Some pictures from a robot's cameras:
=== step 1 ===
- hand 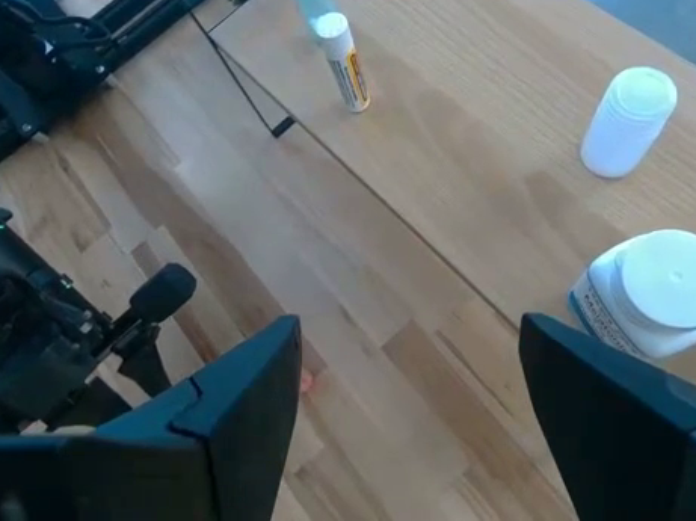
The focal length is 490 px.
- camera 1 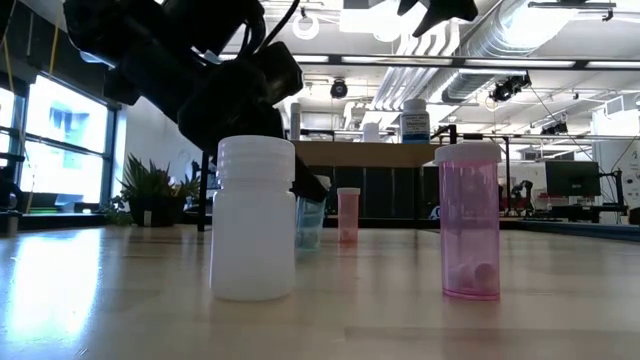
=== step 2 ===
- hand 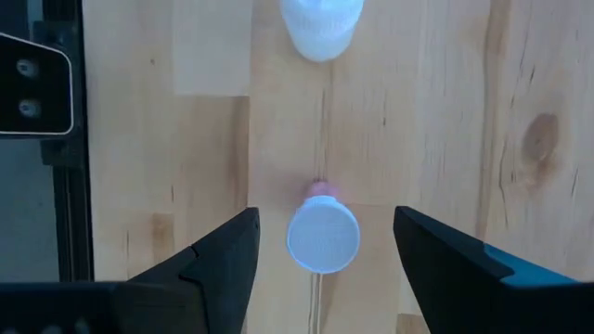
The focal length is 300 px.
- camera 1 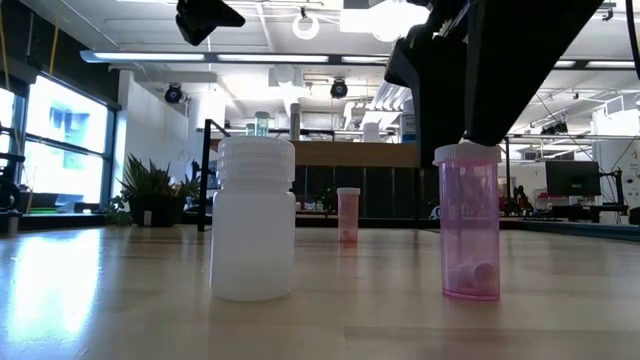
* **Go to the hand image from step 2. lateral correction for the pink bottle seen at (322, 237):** left: 0.4 centimeters
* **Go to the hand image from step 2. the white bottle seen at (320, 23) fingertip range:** 6.9 centimeters
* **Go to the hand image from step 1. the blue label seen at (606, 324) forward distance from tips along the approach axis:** 9.9 centimeters
